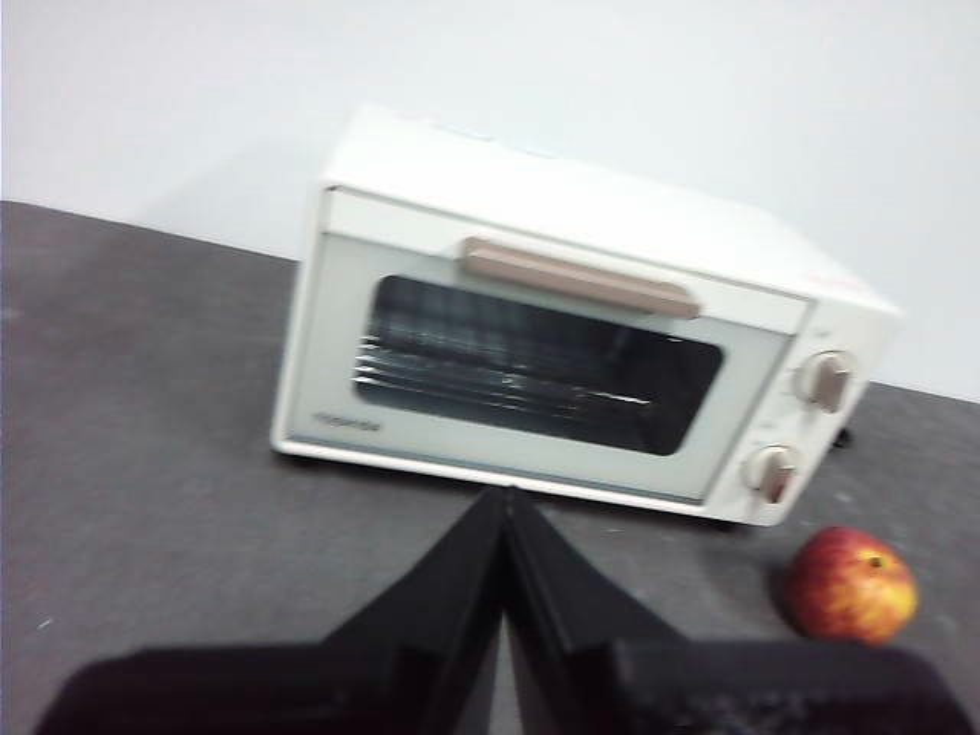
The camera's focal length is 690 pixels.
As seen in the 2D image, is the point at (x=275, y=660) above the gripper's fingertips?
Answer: no
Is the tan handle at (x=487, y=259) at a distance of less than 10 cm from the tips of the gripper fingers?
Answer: no
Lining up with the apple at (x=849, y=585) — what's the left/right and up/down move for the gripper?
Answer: 21.4 cm to the right, then 20.5 cm down
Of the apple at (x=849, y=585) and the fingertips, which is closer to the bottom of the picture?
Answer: the apple at (x=849, y=585)
